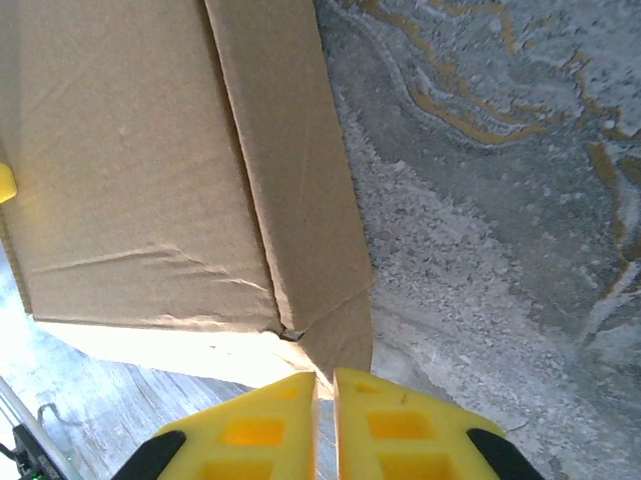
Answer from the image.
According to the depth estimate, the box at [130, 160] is 12.2 centimetres from the camera.
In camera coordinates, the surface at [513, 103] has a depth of 9.0 centimetres.
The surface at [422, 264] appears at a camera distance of 11.3 centimetres.
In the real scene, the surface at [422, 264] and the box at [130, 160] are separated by 9.5 centimetres, point to point.
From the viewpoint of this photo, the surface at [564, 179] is 8.8 centimetres away.
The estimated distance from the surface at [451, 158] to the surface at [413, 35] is 3.3 centimetres.
